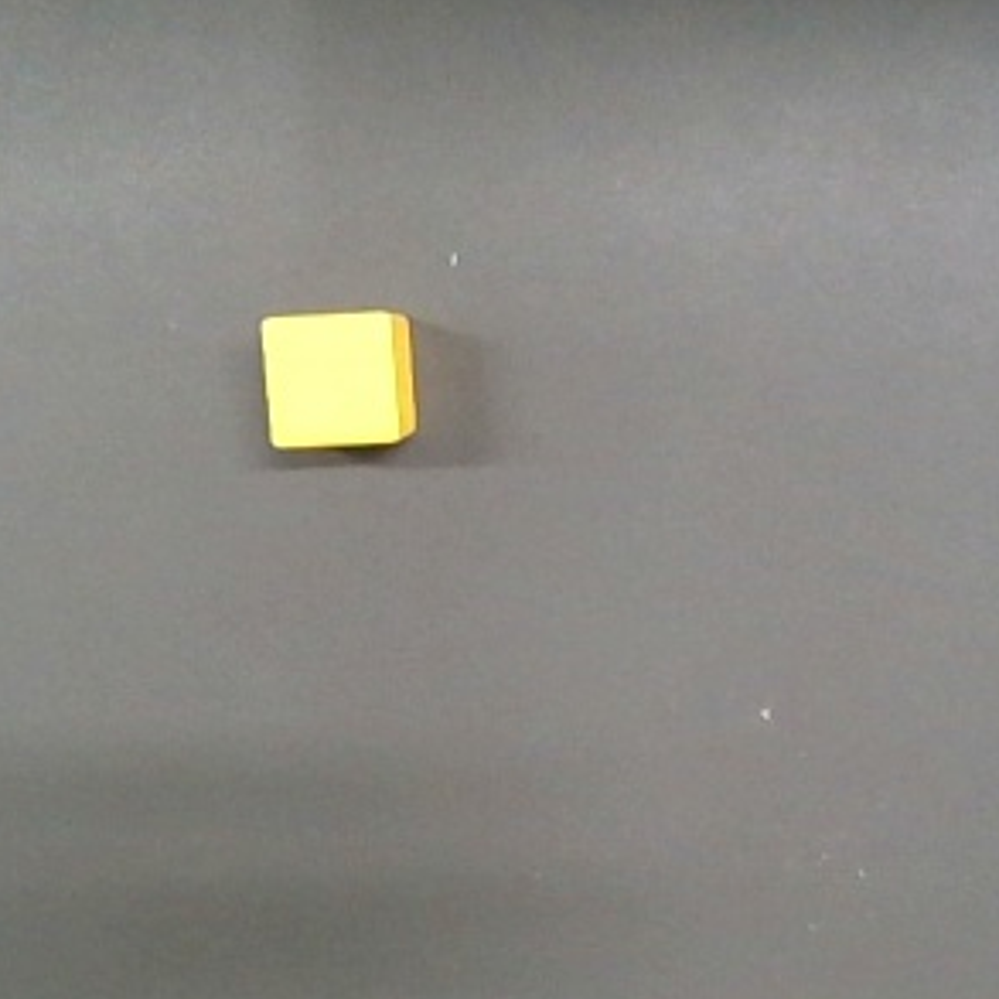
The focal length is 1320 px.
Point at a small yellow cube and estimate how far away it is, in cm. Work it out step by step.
Position in the image: (339, 366)
Opposite edges: (268, 384), (411, 376)
Size in pixels = √((411 − 268)² + (384 − 376)²) = 143 px
Real size ≈ 5.5 cm
Depth = focal length × real size ÷ size in pixels = 1320 × 5.5 ÷ 143 = 50.8 cm
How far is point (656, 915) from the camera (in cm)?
59.6
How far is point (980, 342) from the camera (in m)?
0.547
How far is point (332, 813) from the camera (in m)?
0.590
